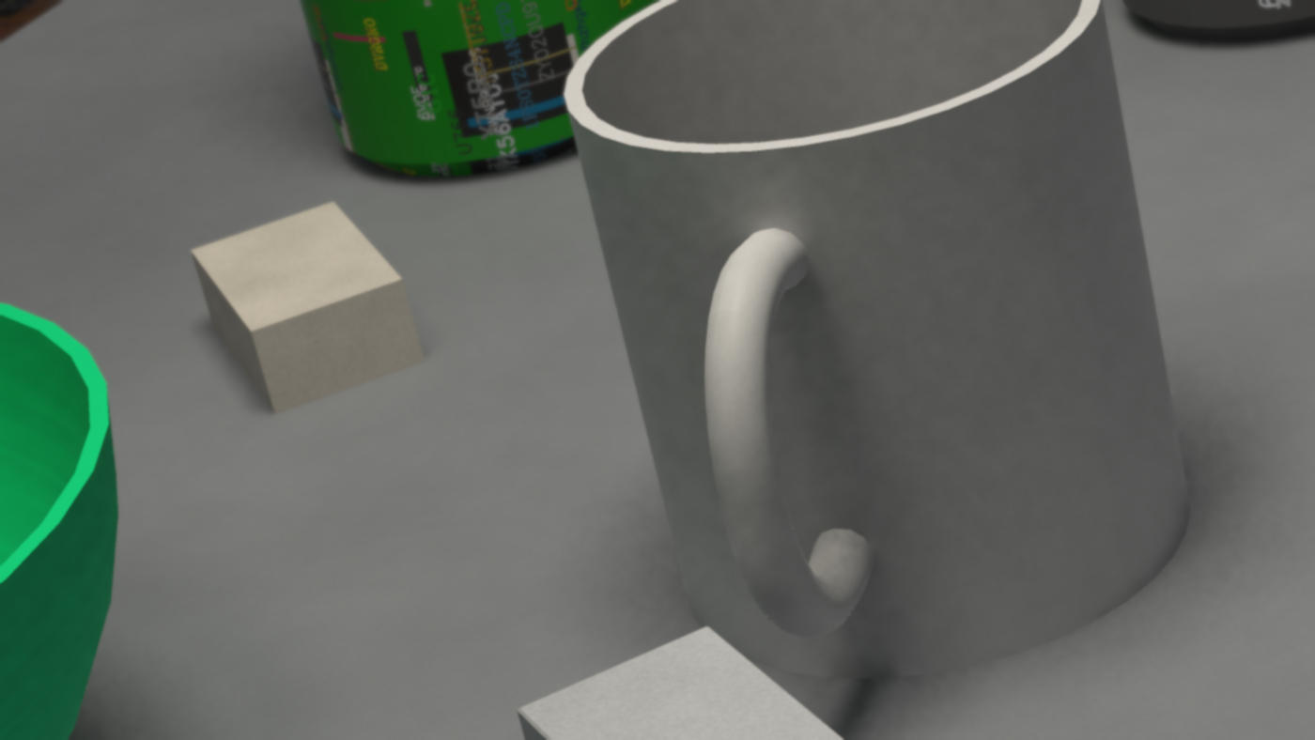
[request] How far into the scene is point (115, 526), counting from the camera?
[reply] roughly 22.2 inches
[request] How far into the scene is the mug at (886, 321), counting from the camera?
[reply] roughly 22.0 inches
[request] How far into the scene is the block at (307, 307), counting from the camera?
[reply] roughly 28.7 inches
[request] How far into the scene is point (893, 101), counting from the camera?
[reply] roughly 24.9 inches
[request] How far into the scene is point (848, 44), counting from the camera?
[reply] roughly 24.8 inches
